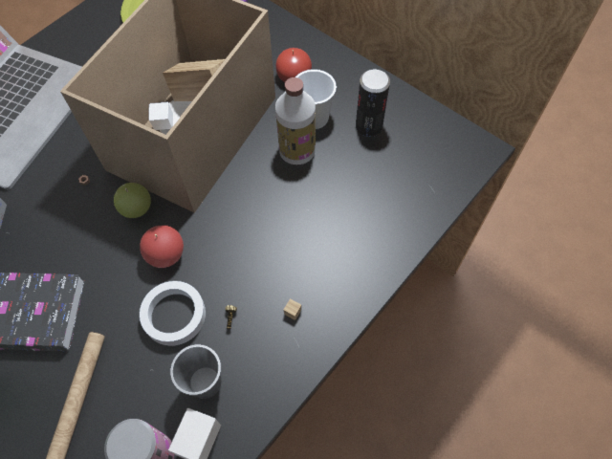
Tell me the distance from the viewpoint to the can at (372, 102). Report lengths in centimeters. Round it. Don't use digits. Answer: One hundred two centimetres
Can you tell how far the bottle at (295, 123) is from the camera in centimeters? Round it. Don't use digits. Answer: Ninety-eight centimetres
Checking: how far is the cup at (197, 371) from my camera right now in centimeters? Round it. Don't use digits. Answer: Ninety centimetres
I need the actual distance from the bottle at (295, 123) to point (379, 75), not the on-screen one. Report lengths in centimeters. Round it. Don't use digits. Answer: Eighteen centimetres
